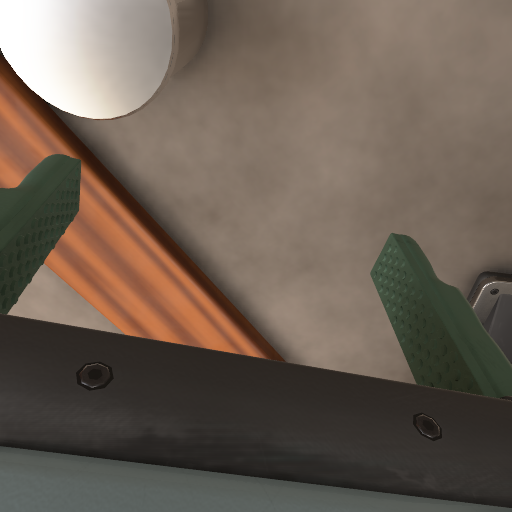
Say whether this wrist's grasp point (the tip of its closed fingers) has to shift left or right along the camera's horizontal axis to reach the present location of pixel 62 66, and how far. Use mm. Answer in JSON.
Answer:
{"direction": "left", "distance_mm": 108}

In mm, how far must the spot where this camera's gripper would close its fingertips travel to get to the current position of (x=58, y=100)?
177

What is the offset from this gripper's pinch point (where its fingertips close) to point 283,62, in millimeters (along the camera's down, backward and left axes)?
(-154, -209, -30)

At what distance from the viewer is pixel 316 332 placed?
53.1 cm

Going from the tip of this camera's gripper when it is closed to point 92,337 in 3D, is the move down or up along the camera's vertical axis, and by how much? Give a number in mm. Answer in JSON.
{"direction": "down", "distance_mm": 25}

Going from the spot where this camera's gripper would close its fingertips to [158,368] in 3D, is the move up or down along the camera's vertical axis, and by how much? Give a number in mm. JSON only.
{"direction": "down", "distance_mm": 29}

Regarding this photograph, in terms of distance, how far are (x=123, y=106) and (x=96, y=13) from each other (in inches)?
1.96

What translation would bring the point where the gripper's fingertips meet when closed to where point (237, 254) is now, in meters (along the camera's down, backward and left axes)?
(0.011, -0.322, 0.015)

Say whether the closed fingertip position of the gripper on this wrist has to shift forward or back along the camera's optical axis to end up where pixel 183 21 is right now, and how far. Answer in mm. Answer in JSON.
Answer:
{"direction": "forward", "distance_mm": 112}

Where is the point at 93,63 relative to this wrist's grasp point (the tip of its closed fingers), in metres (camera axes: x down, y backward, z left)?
(-0.100, -0.093, 0.089)

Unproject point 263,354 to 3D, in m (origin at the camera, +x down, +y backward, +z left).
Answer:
(0.122, -0.519, -0.009)

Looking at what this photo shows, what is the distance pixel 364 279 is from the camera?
481 millimetres

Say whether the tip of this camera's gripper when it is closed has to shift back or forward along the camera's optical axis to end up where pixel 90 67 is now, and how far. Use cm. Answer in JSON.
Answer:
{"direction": "forward", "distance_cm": 9.4}

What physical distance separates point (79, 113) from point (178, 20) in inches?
3.27

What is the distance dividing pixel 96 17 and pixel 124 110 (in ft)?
0.17

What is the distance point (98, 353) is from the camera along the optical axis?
0.198ft

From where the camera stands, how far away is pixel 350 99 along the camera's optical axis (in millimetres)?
374

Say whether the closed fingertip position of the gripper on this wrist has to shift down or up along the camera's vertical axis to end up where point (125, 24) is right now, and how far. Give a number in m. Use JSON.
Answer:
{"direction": "up", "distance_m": 0.116}

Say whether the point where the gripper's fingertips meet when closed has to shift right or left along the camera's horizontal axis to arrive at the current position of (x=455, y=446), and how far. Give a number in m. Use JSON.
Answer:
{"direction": "right", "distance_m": 0.036}

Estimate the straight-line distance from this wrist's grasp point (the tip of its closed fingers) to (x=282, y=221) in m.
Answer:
0.30
